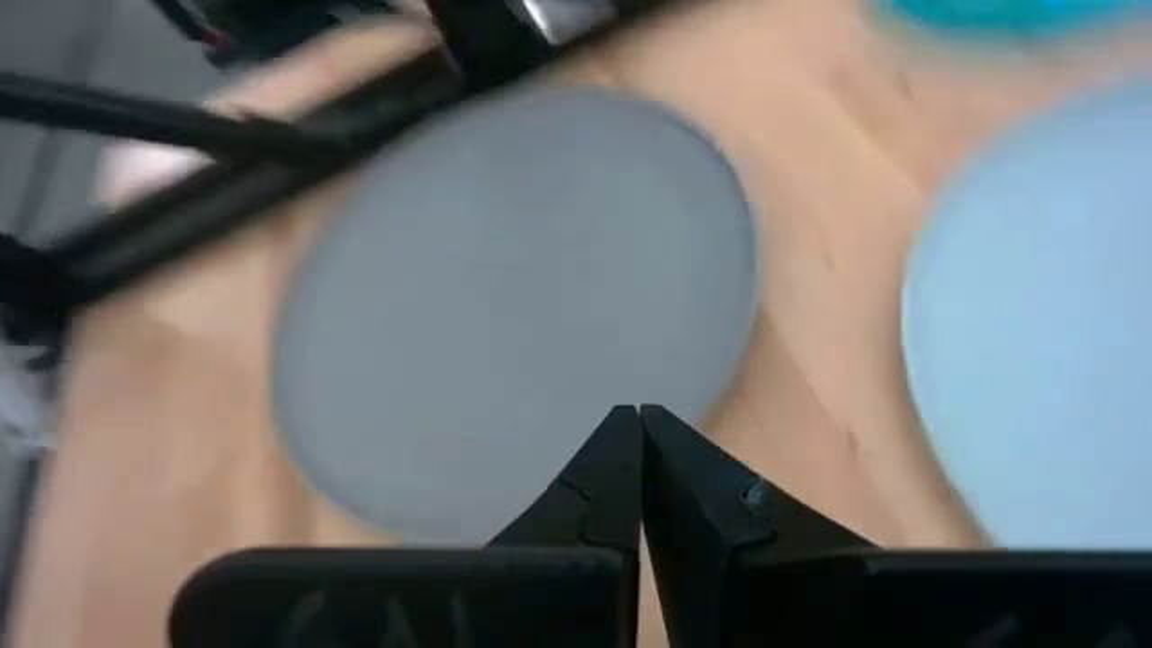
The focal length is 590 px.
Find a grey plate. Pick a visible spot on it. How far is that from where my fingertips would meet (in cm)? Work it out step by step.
Where the fingertips would meet: at (633, 427), depth ≈ 10.9 cm
Grey plate: at (522, 296), depth ≈ 30.1 cm
Ahead = object depth - fingertip depth = 30.1 - 10.9 = 19.2 cm
Right of the fingertips ≈ -3.8 cm
Down from the fingertips ≈ -3.5 cm
Straight-line distance = sqrt(ahead^2 + right^2 + down^2) = sqrt(19.2^2 + (-3.8)^2 + (-3.5)^2) = 19.9 cm
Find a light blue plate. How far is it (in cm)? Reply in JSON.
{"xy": [1030, 267], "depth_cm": 22.4}
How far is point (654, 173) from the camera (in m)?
0.312
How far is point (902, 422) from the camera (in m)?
0.221
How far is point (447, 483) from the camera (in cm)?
26.5
